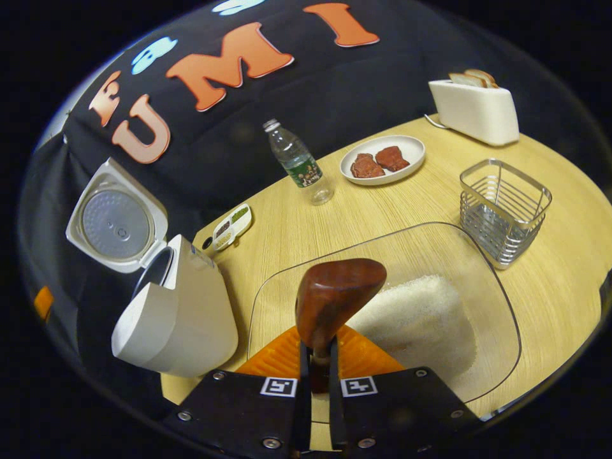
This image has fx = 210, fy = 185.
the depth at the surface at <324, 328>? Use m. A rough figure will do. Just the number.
0.08
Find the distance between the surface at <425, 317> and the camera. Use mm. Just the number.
186
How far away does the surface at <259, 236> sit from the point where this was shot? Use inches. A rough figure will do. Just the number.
20
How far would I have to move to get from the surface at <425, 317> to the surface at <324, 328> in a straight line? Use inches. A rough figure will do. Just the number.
7
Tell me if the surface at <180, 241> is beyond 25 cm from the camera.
yep
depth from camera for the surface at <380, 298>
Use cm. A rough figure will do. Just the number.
23
